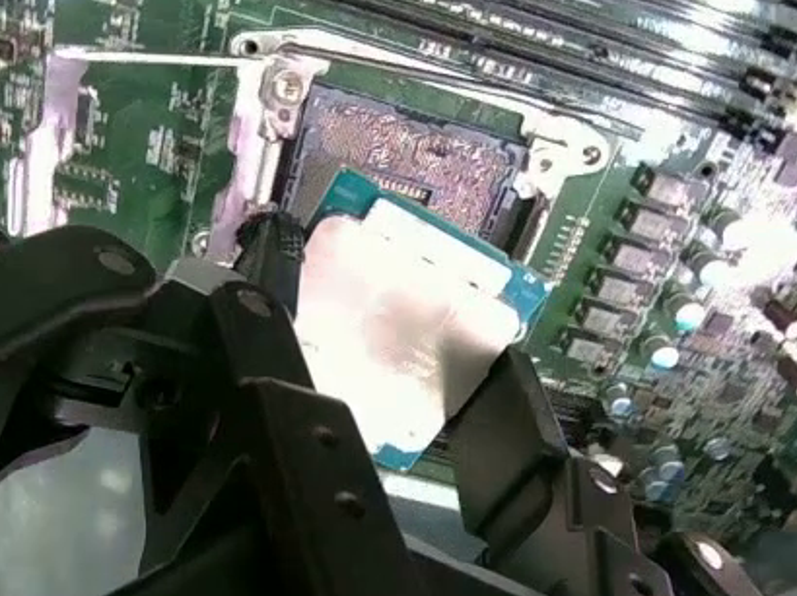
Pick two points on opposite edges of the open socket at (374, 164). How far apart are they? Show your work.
True size ≈ 6.4 cm
Endpoints: (285, 149), (517, 189)
Size in the image = √((517 − 285)² + (189 − 149)²) = 235 px
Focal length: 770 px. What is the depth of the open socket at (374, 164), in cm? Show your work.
Depth = focal length × true size / size in the image = 770 × 6.4 / 235 = 21.0 cm
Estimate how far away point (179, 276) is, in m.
0.122
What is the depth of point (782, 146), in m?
0.185
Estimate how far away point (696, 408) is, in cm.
24.7
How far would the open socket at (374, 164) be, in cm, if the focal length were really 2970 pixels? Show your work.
Depth = focal length × true size / size in the image = 2970 × 6.4 / 235 = 80.9 cm
